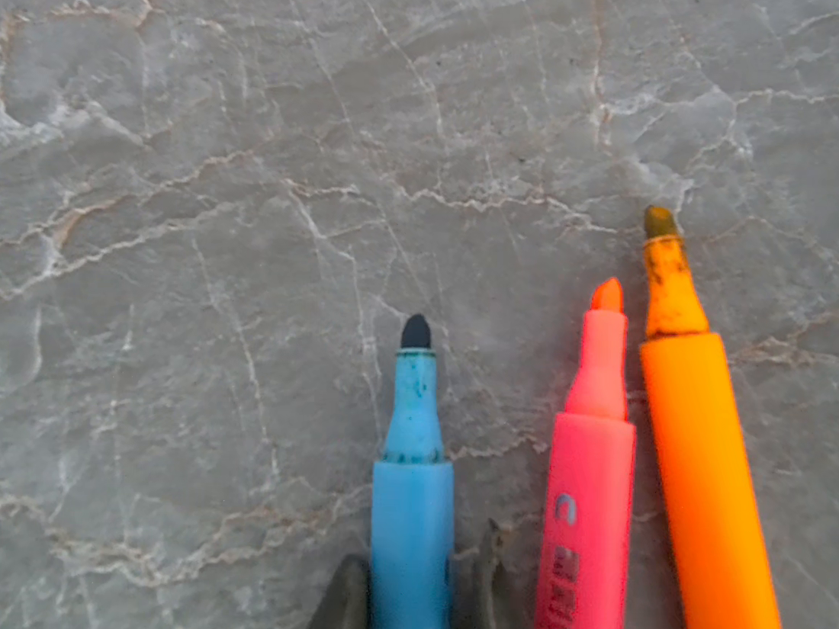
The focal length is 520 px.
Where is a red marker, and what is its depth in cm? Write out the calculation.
Position in the image: (590, 476)
Edges: (543, 518), (629, 524)
Size in pixels = √((629 − 543)² + (524 − 518)²) = 86 px
Physical size ≈ 1.4 cm
Distance = focal length × physical size ÷ size in pixels = 520 × 1.4 ÷ 86 = 8.5 cm
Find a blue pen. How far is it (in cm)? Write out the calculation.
Position in the image: (412, 518)
Edges: (371, 540), (453, 542)
Size in pixels = √((453 − 371)² + (542 − 540)²) = 82 px
Physical size ≈ 1.4 cm
Distance = focal length × physical size ÷ size in pixels = 520 × 1.4 ÷ 82 = 8.9 cm
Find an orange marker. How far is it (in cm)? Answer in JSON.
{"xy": [732, 620], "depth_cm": 8.7}
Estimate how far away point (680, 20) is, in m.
0.127
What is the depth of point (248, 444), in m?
0.102
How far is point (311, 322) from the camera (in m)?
0.108
